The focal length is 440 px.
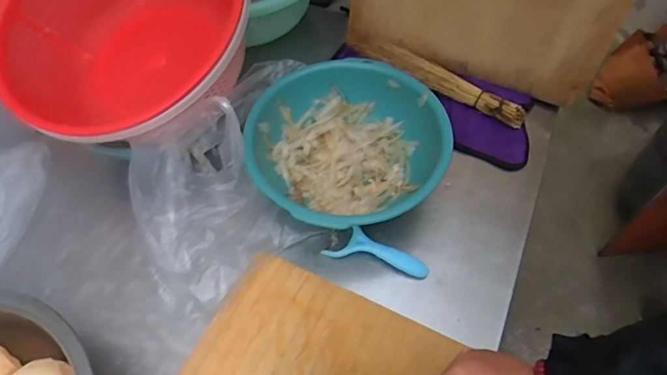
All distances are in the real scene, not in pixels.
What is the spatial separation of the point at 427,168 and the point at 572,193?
1.124m

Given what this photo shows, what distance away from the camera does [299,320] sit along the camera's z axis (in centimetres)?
55.1

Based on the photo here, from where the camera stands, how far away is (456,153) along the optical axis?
713 millimetres

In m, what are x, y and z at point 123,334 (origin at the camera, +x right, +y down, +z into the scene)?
(-0.273, 0.191, 0.570)

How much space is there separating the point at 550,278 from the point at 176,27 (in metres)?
1.283

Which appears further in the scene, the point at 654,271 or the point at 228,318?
the point at 654,271

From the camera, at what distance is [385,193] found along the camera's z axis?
2.137 ft

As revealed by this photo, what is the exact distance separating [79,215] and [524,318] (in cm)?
121.9

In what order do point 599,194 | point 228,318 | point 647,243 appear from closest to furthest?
point 228,318, point 647,243, point 599,194

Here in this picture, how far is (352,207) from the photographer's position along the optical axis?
0.621 metres

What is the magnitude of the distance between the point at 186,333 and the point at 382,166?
36.1 centimetres

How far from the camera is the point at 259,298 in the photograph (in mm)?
553

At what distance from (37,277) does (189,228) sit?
27.0 cm

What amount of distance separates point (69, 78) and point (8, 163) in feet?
0.549

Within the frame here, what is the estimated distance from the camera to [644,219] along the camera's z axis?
1218 millimetres

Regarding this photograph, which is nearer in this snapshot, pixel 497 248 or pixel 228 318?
pixel 228 318

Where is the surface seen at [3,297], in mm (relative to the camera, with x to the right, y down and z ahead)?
(-369, 124, 490)

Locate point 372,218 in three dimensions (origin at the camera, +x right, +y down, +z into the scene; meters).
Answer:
(0.047, 0.037, 0.530)

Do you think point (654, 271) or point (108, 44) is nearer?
point (108, 44)

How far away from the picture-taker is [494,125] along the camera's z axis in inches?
28.50

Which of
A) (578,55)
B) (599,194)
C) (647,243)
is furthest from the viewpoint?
(599,194)

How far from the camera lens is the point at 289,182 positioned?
0.661 meters

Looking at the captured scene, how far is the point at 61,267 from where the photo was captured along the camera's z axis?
63.5cm
